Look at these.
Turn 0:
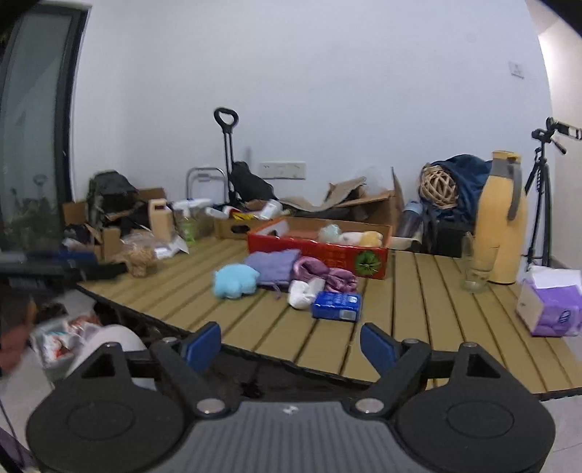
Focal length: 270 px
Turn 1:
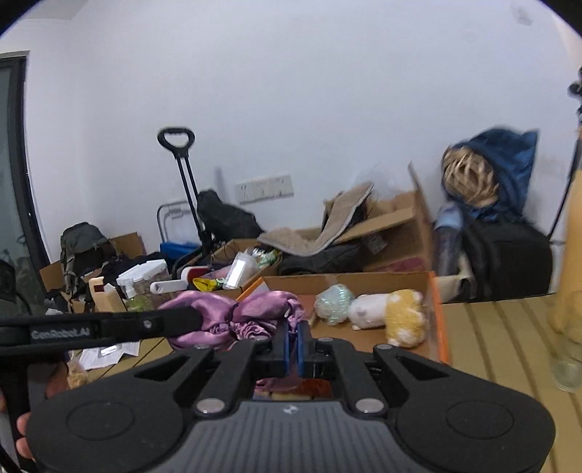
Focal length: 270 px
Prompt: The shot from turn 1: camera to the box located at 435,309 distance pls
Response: 317 mm

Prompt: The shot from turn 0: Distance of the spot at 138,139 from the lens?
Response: 1565 mm

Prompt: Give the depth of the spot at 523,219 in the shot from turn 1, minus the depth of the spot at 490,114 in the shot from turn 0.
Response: -326 mm

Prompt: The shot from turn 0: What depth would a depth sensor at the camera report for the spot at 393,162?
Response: 1166 mm

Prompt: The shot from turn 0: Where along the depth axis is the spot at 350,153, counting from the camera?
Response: 1224 mm

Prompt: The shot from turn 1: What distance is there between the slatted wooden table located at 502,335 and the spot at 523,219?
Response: 507 mm

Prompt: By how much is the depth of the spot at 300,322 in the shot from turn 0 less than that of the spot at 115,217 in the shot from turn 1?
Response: 999 mm

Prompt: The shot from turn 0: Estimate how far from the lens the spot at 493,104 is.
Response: 874 mm

